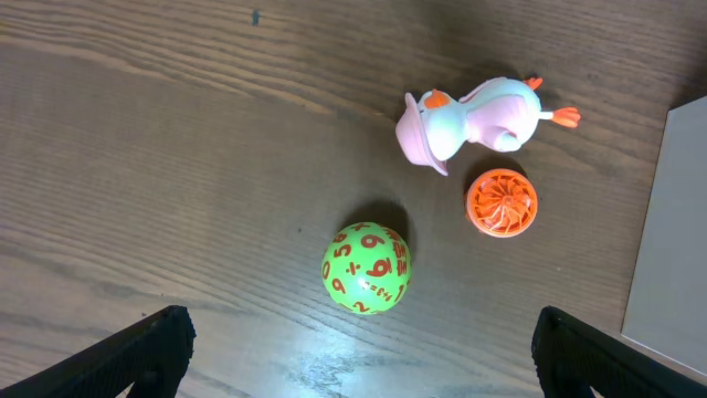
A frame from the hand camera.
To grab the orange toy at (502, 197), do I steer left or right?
Right, that's it.
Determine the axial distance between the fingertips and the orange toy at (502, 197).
Close to 172 millimeters.
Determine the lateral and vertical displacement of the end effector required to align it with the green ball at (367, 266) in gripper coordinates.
Move 8 millimeters right and 71 millimeters down.
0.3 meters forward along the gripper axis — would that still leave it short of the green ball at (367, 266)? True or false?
false
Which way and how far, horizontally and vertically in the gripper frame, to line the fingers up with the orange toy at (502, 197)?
It's 110 millimeters right and 45 millimeters down.
